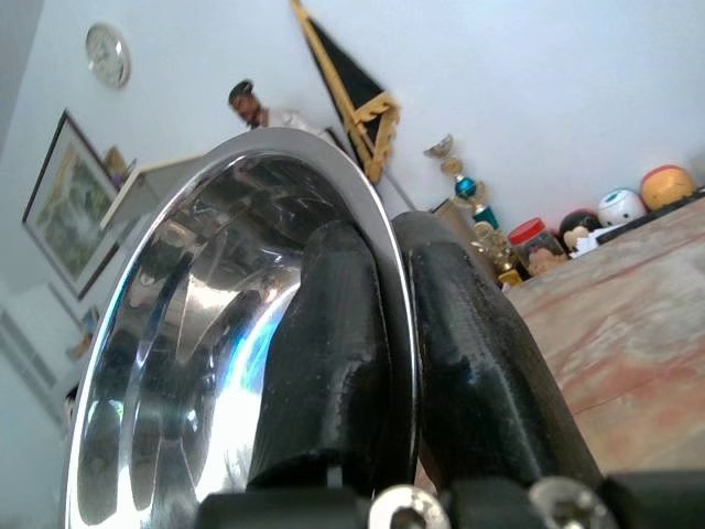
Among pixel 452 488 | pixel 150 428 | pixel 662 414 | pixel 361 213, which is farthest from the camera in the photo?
pixel 662 414

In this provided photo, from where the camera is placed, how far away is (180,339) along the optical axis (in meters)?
0.169

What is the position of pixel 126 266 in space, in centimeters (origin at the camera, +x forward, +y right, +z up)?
(16.1, -8.2, -0.3)

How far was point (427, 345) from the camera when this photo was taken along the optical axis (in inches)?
2.45

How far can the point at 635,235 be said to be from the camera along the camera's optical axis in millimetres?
651

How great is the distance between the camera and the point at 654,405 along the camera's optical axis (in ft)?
1.093

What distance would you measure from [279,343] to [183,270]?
0.114 meters

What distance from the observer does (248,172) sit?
5.38 inches

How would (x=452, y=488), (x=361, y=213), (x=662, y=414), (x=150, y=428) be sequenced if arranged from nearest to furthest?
(x=452, y=488) < (x=361, y=213) < (x=150, y=428) < (x=662, y=414)

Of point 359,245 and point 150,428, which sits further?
point 150,428

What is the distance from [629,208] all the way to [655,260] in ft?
2.205

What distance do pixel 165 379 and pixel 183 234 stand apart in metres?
0.055

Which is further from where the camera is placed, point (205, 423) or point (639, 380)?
point (639, 380)

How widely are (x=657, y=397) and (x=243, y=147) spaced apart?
364 millimetres

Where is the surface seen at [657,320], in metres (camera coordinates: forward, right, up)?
(0.428, 0.294, -0.059)

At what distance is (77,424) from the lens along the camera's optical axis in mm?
156

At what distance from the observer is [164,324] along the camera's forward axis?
0.551 feet

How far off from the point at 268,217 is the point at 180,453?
0.091 m

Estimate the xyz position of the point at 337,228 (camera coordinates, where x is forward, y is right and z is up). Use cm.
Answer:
(8.2, -0.3, 0.6)

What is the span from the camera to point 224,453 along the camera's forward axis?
16.4cm

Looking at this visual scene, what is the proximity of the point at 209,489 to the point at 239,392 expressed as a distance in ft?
0.111

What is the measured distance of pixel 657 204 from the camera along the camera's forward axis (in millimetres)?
1079
